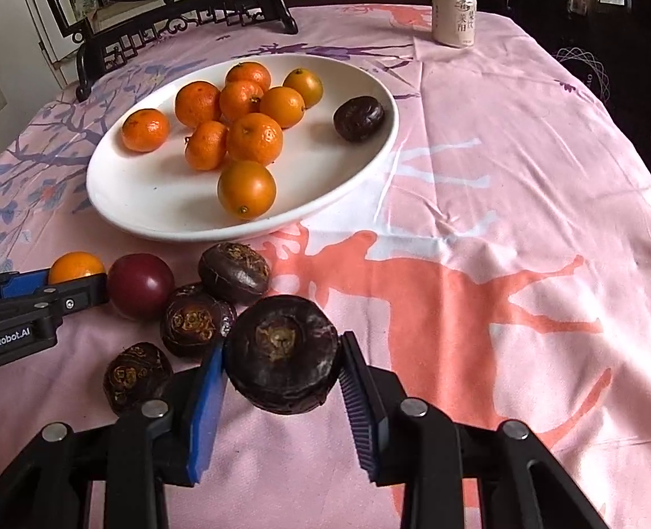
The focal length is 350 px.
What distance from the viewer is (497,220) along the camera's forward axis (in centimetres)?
21.1

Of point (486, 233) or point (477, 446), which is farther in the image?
point (486, 233)

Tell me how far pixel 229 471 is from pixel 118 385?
0.229ft

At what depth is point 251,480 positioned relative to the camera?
135 mm

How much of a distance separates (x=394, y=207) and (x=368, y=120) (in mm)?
71

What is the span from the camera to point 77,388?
160mm

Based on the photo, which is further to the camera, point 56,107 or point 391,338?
point 56,107

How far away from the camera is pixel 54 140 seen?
0.361 meters

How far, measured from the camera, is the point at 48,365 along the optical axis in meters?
0.168

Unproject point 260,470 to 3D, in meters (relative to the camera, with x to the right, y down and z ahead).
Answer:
(-0.027, 0.095, 0.138)

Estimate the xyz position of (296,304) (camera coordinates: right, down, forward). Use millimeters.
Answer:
(-10, 14, 119)

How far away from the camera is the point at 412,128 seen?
10.82 inches

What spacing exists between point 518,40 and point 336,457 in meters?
0.611

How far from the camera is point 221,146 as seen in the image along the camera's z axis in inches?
9.20

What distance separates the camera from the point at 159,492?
0.051 meters

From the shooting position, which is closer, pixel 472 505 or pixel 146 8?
pixel 472 505

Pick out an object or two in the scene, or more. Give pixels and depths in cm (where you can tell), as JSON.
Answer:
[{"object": "white plate", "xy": [132, 200], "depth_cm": 23.7}, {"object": "drink can", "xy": [454, 14], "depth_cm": 36.3}, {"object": "pink flowered tablecloth", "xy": [488, 280], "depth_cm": 18.3}, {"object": "red plum", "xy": [139, 285], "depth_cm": 16.8}, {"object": "dark water chestnut", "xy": [282, 354]}]

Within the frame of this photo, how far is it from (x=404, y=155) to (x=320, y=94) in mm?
97
